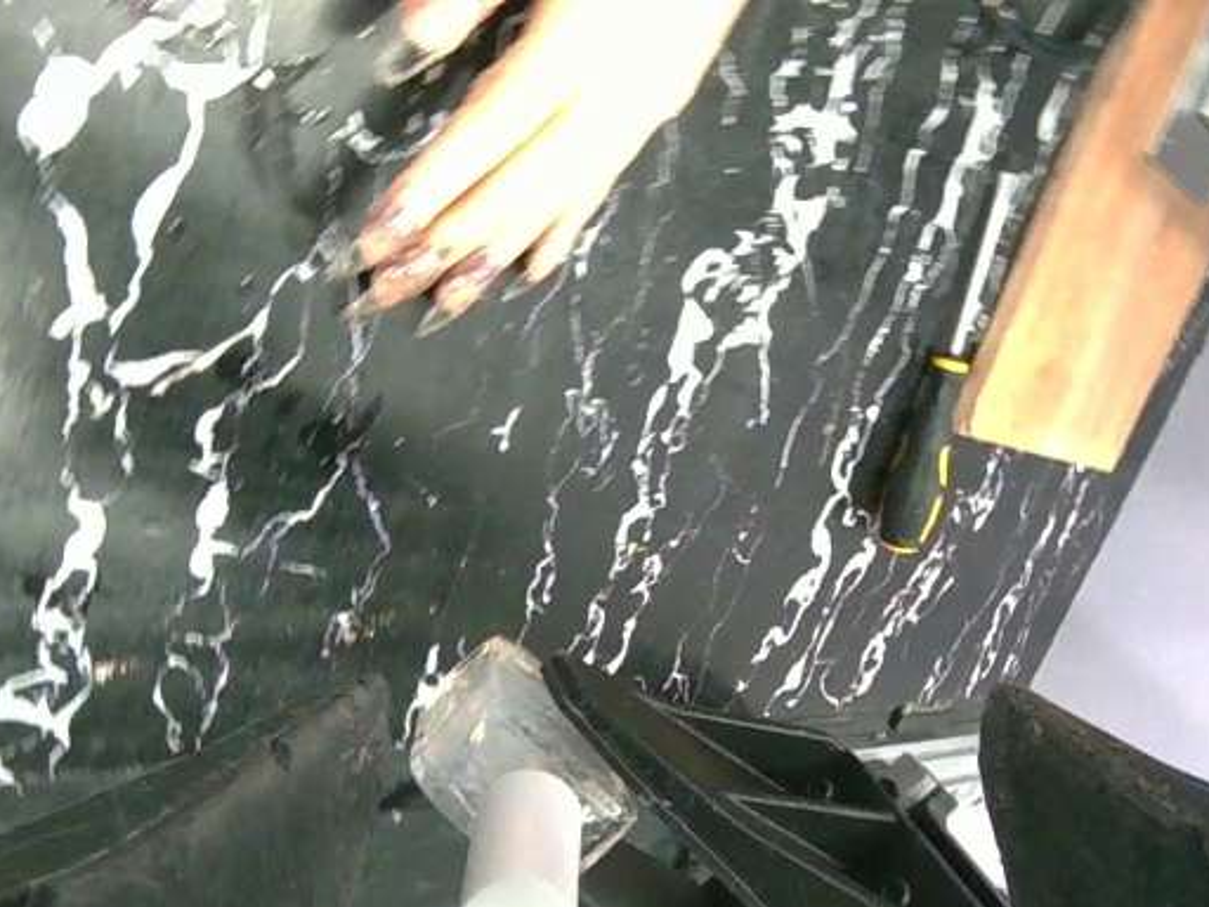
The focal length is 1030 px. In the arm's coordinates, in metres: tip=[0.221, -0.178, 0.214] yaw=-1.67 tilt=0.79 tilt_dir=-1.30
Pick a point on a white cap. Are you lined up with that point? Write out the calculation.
White cap: at (523, 875)
Where the gripper would land if lowered straight down: (169, 326)
Error right in the picture ≈ -0.034 m (as if seen from straight overhead; perspective puts the point's pixel right of the landing spot)
Error up in the picture ≈ -0.003 m
Picture right, in the arm's axes = (cos(yaw), sin(yaw)) = (cos(-1.67), sin(-1.67)) = (-0.099, -0.995)
Picture up, in the arm's axes = (-sin(yaw), cos(yaw)) = (0.995, -0.099)
Move = error right × picture right + error up × picture up = -0.034 × (-0.099, -0.995) + (-0.003) × (0.995, -0.099) = (0.000, 0.034) m
Goal = tip + move = (0.221, -0.178) + (0.000, 0.034) = (0.221, -0.144) m
Length of the move = √(0.000² + 0.034²) = 0.034 m
Lined up (within 0.02 m)? 0.034 ≥ 0.02, so no
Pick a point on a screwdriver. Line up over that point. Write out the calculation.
Screwdriver: at (917, 473)
Where the gripper would land if lowered straight down: (169, 326)
Error right in the picture ≈ 0.320 m
Error up in the picture ≈ -0.159 m
Picture right, in the arm's axes = (cos(yaw), sin(yaw)) = (cos(-1.67), sin(-1.67)) = (-0.099, -0.995)
Picture up, in the arm's axes = (-sin(yaw), cos(yaw)) = (0.995, -0.099)
Move = error right × picture right + error up × picture up = 0.320 × (-0.099, -0.995) + (-0.159) × (0.995, -0.099) = (-0.190, -0.303) m
Goal = tip + move = (0.221, -0.178) + (-0.190, -0.303) = (0.031, -0.481) m
Length of the move = √((-0.190)² + (-0.303)²) = 0.358 m
Lined up already (within 0.02 m)? 0.358 ≥ 0.02, so no
